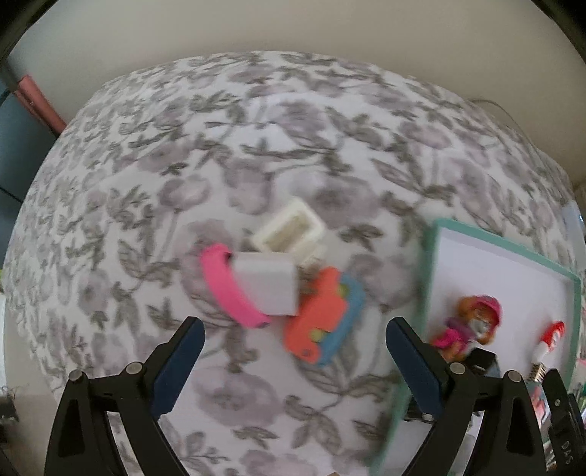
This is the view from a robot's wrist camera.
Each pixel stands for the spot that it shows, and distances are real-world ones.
### Kindly provide the distance between the point at (369, 356) and the point at (349, 360).
16 mm

### How far away from the viewer does the point at (143, 353) sit?
A: 345 mm B: 171 mm
B

### Can you tell me whether the point at (489, 209) or the point at (246, 65) is closer to the camera?
A: the point at (489, 209) B: the point at (246, 65)
A

### Find the depth of the point at (369, 356).
A: 110 mm B: 75 mm C: 161 mm D: 52 mm
C

### checking depth order, the point at (372, 74) or the point at (489, 247) nearer the camera?
A: the point at (372, 74) B: the point at (489, 247)
B

